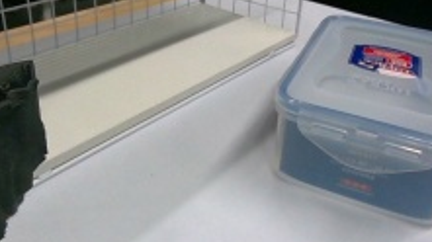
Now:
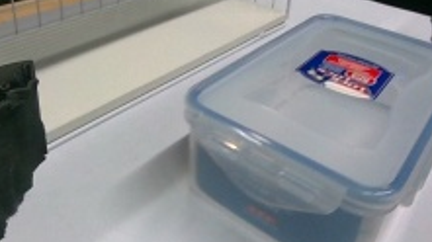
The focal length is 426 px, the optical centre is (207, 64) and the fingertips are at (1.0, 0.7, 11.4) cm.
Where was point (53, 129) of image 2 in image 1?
[74, 147]
